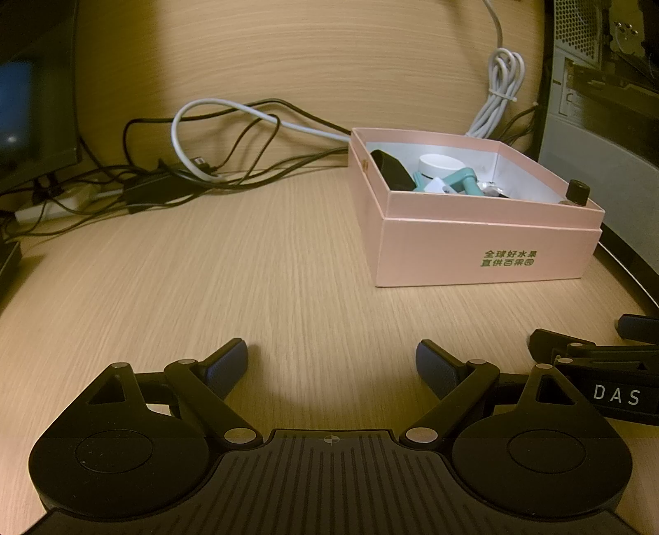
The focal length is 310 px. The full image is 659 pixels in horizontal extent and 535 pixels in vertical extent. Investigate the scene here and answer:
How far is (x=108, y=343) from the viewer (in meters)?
0.165

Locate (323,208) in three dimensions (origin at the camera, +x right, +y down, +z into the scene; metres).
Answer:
(-0.007, -0.064, 0.304)

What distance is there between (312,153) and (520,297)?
312 mm

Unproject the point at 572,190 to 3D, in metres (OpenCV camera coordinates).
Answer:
(0.190, -0.065, 0.182)

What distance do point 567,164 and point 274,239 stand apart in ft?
1.104

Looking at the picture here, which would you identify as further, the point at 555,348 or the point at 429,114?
the point at 429,114

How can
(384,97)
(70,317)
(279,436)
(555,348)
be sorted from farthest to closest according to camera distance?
(384,97) → (70,317) → (555,348) → (279,436)

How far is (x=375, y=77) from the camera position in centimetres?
33.2

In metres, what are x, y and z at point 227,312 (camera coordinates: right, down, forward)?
(-0.067, 0.025, 0.193)

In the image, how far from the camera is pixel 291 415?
0.453 ft

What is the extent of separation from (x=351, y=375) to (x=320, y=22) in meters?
0.380

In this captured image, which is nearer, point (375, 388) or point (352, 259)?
point (375, 388)

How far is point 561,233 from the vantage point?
7.15 inches

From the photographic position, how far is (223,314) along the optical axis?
0.191m

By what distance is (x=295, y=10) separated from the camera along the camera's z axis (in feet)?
0.886

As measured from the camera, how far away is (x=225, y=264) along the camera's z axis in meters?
0.232

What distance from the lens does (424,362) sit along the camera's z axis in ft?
0.438

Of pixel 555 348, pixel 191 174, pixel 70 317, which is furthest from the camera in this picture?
pixel 191 174

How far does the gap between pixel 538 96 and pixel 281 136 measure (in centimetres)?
36.8

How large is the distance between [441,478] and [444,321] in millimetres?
149

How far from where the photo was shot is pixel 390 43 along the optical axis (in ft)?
0.995

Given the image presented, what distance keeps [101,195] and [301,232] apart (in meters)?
0.330
